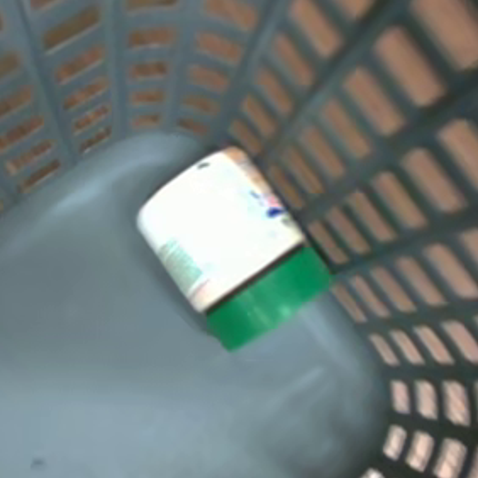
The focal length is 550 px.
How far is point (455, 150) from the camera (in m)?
0.177
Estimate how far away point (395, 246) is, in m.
0.235
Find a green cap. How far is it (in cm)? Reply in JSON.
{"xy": [265, 304], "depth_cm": 25.8}
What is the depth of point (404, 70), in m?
0.175
